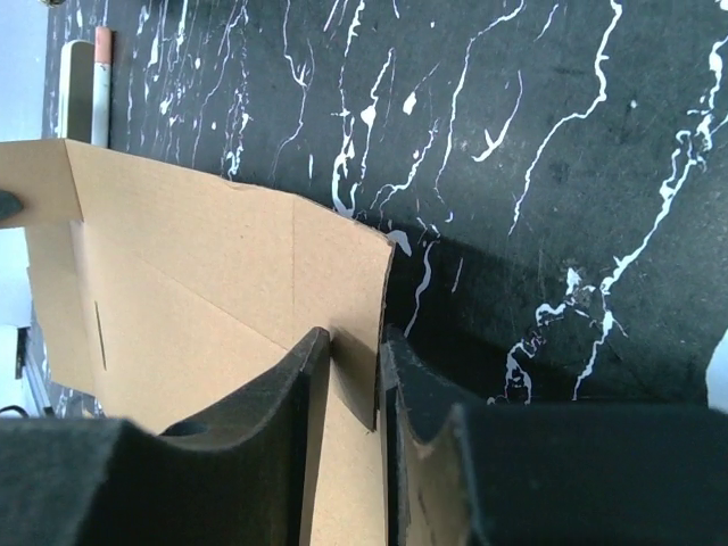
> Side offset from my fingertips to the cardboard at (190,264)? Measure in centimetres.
8 centimetres left
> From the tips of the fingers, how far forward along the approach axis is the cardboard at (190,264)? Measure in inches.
3 inches
